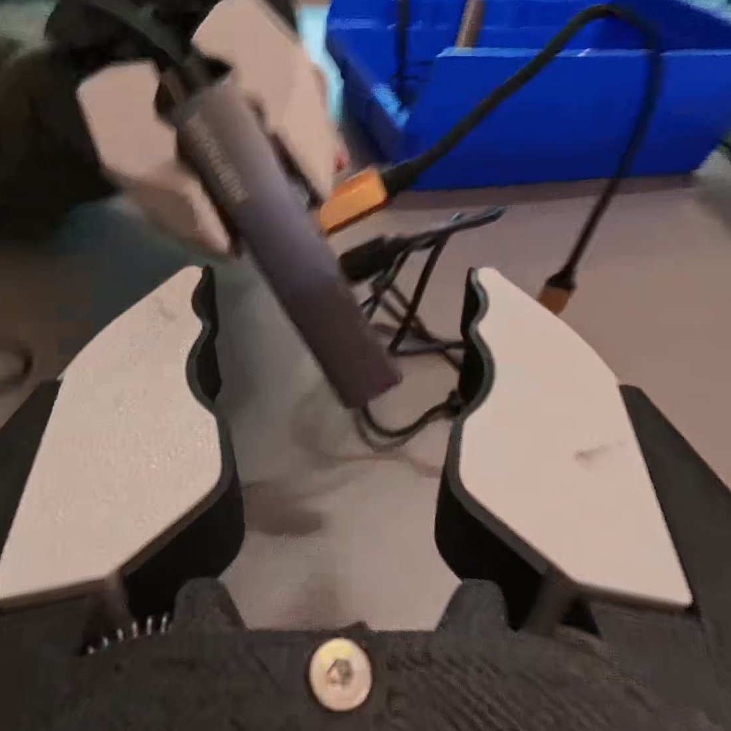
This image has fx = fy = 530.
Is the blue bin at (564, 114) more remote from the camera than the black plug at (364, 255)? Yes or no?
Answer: Yes.
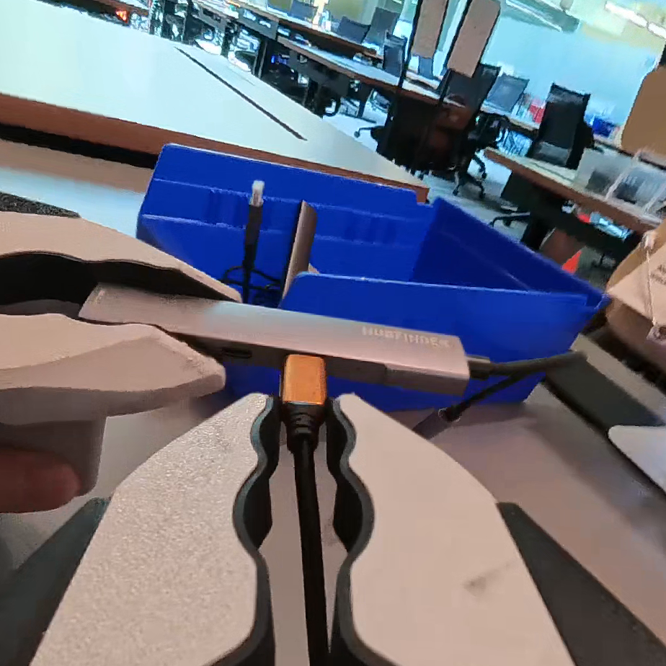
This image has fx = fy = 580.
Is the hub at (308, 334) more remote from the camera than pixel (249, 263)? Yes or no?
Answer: No.
